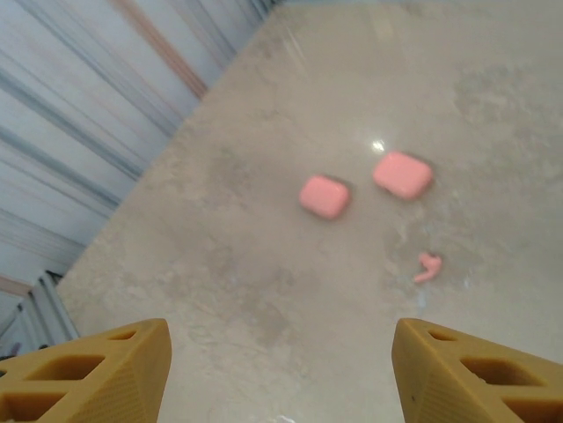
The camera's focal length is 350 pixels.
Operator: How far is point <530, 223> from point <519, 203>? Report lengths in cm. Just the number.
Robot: 2.2
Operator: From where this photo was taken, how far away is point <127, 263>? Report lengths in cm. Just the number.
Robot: 55.4
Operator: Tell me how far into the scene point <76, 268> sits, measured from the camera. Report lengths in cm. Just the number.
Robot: 61.7
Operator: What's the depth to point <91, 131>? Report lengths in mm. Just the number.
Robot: 634
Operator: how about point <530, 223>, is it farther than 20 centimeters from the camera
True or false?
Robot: true
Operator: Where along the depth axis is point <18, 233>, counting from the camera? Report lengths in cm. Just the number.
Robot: 61.1
